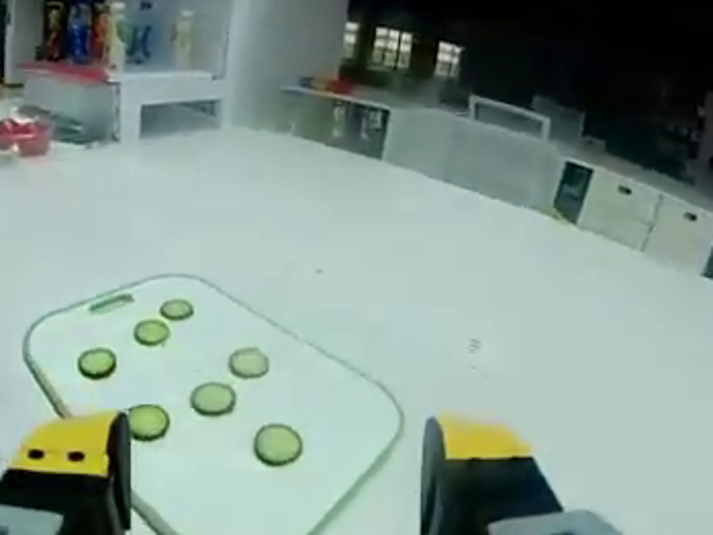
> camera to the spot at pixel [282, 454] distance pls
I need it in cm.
26.1 cm
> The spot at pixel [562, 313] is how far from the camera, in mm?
515 mm
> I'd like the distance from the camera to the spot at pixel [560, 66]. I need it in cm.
304.9 cm
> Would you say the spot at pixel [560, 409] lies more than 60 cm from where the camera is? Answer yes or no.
No
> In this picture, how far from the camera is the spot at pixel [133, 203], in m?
0.572 m
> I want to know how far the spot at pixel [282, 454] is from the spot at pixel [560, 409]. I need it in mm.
253 mm
